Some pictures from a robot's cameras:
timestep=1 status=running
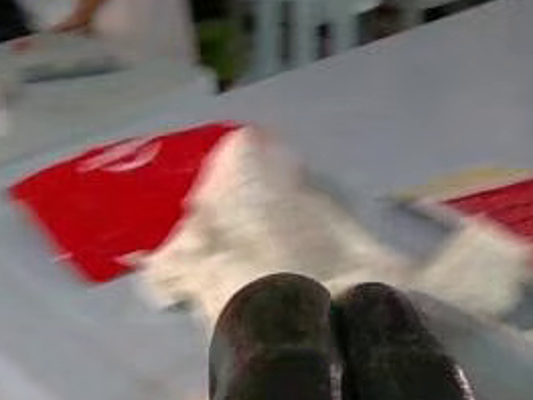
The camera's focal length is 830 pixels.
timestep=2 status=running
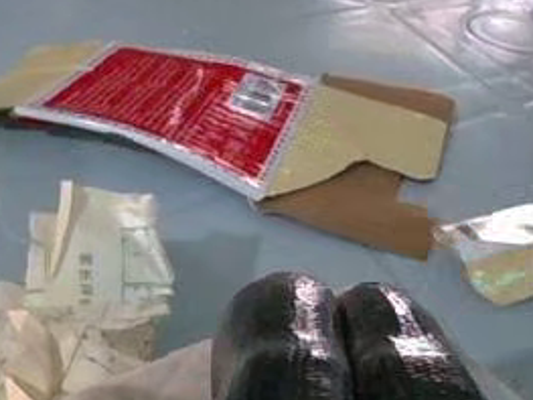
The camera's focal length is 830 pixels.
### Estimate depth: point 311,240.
10.2 inches

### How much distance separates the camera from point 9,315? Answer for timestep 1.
13.3 inches

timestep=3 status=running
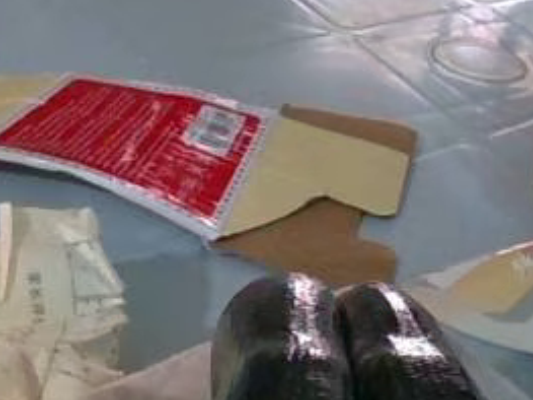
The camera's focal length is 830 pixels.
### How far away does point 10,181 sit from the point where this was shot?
11.2 inches

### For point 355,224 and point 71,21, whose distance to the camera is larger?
point 71,21

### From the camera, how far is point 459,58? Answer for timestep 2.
15.4 inches

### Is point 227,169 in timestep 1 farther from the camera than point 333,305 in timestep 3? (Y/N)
Y

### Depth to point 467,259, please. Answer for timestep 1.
11.8 inches

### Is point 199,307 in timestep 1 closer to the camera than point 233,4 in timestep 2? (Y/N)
Y

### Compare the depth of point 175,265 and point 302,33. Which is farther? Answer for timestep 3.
point 302,33

